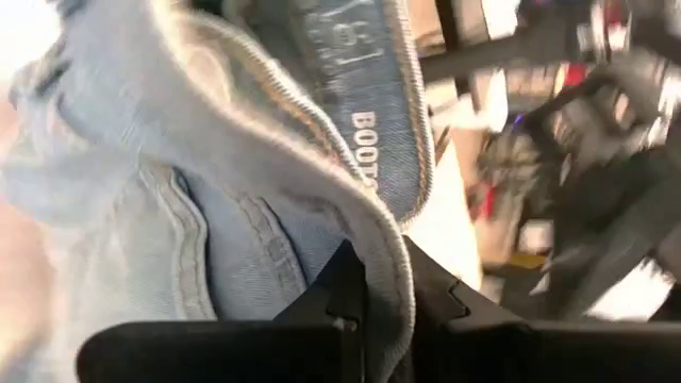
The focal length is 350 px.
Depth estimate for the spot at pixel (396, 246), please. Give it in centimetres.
7.5 cm
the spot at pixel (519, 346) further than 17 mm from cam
yes
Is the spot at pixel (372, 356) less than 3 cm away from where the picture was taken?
no
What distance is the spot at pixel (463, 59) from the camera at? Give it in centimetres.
47.2 cm
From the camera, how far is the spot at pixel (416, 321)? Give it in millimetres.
71 mm
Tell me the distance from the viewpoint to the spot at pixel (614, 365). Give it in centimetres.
3.5 cm
